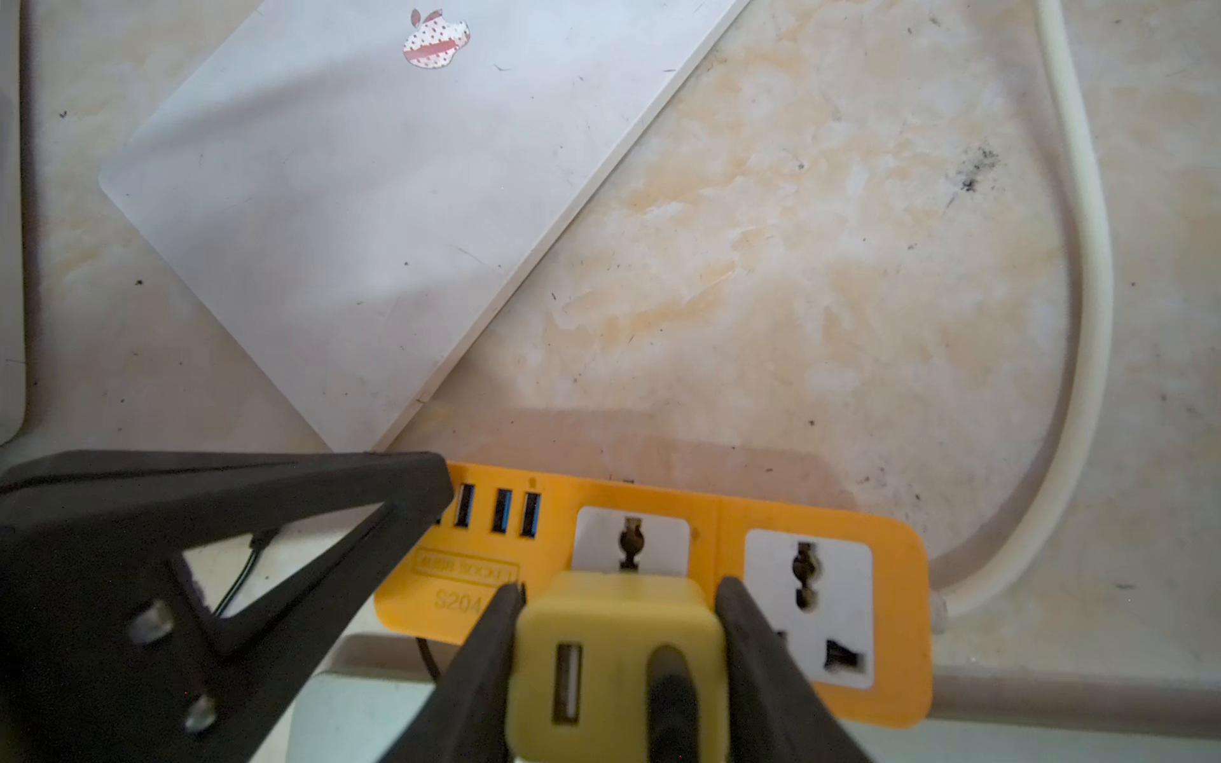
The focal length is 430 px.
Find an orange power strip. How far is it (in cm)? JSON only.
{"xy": [720, 529], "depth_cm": 12.6}
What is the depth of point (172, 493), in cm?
8.2
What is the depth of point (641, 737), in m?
0.075
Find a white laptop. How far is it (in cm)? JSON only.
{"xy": [343, 218], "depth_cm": 18.8}
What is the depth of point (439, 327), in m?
0.170
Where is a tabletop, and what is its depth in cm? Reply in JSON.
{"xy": [791, 265], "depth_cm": 17.2}
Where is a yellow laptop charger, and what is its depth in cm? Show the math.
Location: (619, 633)
Edge pixels: (512, 666), (726, 666)
Span in the image = 726 - 512 = 214 px
Real span ~ 3.7 cm
Depth = focal length * real span / span in the image = 430 * 3.7 / 214 = 7.4 cm
